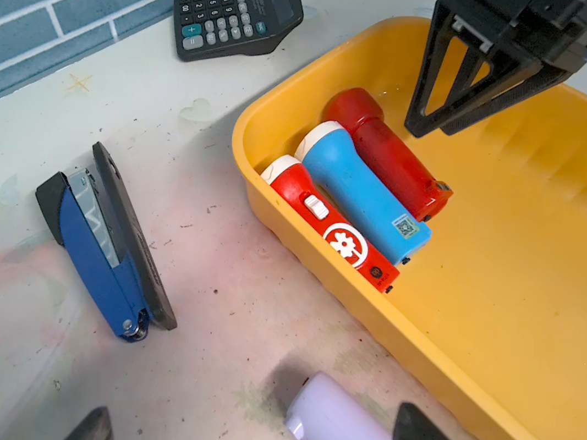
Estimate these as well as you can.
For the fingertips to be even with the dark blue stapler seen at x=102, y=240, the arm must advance 0.16 m.
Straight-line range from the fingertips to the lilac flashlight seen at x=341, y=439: 0.13 m.
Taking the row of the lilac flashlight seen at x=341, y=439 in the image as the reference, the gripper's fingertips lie above it.
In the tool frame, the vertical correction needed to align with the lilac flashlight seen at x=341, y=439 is 0.11 m down.
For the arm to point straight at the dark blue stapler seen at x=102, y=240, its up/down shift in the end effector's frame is 0.05 m down.
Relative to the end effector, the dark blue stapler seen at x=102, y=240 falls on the left.
